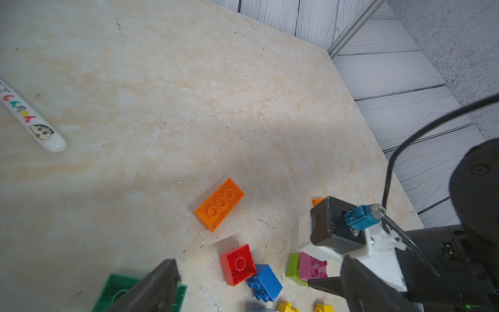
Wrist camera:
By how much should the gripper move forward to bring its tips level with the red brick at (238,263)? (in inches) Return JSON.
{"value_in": 2.7}

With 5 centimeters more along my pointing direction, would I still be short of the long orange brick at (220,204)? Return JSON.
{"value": true}

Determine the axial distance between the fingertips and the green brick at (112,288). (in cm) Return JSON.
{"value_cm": 2.3}

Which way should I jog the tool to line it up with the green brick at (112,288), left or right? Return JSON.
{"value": "left"}

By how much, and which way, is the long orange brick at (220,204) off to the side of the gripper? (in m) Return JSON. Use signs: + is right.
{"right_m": -0.045}

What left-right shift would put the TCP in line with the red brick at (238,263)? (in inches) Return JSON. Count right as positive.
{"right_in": -0.8}

